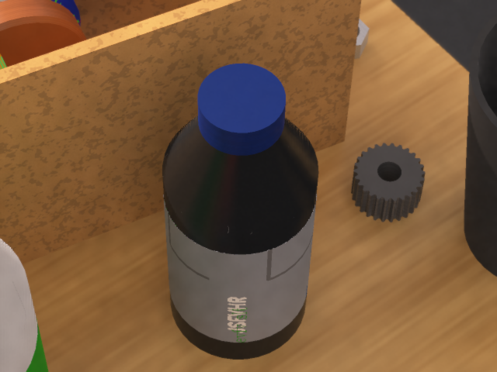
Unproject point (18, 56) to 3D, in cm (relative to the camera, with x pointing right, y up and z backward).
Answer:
(-9.7, 5.5, -59.8)

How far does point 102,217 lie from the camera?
1.974 feet

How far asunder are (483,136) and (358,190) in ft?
0.303

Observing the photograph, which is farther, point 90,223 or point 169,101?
point 90,223

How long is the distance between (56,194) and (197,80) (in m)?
0.075

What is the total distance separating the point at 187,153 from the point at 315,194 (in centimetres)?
5.1

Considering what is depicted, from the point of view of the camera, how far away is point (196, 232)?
50.6 cm

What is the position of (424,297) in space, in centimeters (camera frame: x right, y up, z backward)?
(7.4, -4.7, -59.6)

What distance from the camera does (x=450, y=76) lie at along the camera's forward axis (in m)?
0.664

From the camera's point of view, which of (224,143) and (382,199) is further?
(382,199)

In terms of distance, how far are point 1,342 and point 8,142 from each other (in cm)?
12.9

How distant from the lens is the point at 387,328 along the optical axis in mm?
587

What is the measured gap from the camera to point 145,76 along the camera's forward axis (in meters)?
0.539

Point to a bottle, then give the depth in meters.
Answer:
(239, 216), 0.496 meters

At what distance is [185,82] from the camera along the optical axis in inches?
21.79

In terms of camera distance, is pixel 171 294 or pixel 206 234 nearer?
pixel 206 234

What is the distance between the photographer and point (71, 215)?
59.0cm

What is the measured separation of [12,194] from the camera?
560mm
